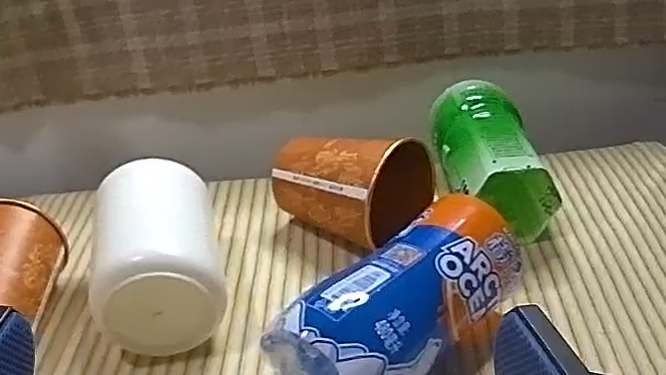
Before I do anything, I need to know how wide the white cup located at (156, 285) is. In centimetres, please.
6.5
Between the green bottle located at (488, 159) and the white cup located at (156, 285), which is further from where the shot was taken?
green bottle
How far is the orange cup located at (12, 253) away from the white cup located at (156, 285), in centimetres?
9.5
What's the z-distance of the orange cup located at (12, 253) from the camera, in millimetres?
317
